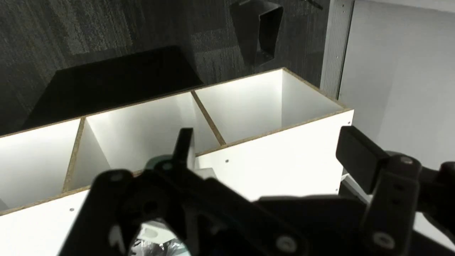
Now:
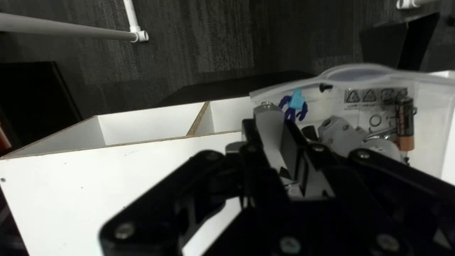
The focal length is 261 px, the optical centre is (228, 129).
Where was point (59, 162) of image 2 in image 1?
out of view
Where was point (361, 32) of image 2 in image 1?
[232, 6]
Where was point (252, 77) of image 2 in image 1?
[133, 57]
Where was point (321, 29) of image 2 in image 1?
[195, 4]
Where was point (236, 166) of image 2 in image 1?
on the gripper
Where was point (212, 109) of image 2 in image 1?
[90, 124]
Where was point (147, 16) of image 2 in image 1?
out of view
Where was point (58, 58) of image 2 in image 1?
out of view
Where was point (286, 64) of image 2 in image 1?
[166, 41]
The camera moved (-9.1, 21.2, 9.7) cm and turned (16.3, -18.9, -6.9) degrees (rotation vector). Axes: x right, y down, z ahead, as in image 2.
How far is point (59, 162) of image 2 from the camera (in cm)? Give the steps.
Same point in image 1: out of view, so can't triangulate
Estimated depth: about 42.0 cm
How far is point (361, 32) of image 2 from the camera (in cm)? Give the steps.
Same point in image 1: (232, 6)
Lens distortion: small
Without the rotation = (232, 6) rotated by (-16.3, 18.9, 6.9) degrees = (328, 90)
Parallax in y = 90 - 32 = 58 px
Pixels from centre = 90 - 129 = -39 px
Depth = (focal length * move down - pixels from centre * move ahead) / parallax = (261 * 21.2 - (-39) * 9.7) / 58 = (5533.2 - (-378.3)) / 58 = 5911.5 / 58 = 101.9 cm
